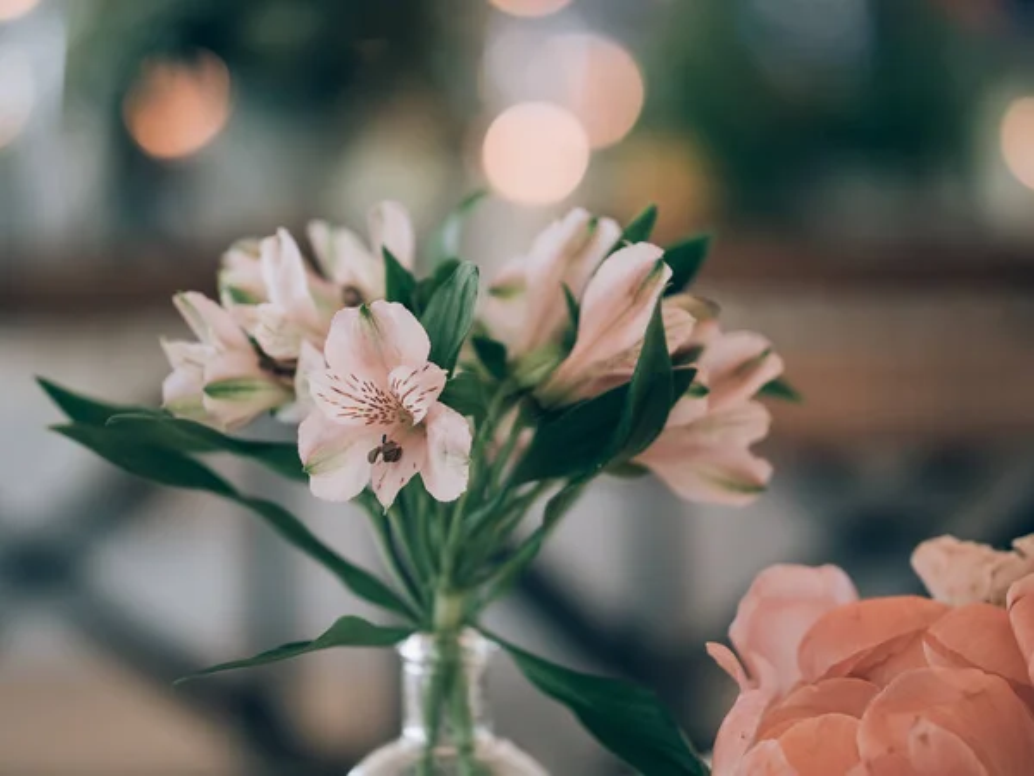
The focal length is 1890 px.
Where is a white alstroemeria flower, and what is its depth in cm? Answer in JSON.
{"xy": [381, 411], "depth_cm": 51.5}
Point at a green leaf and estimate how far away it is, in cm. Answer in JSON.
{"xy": [214, 483], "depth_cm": 58.9}
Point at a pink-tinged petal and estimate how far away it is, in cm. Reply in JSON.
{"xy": [610, 323], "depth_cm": 54.4}
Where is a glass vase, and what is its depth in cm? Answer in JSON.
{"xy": [447, 714], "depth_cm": 58.1}
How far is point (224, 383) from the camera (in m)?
0.56
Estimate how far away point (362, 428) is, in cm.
51.5
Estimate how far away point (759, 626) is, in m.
0.54
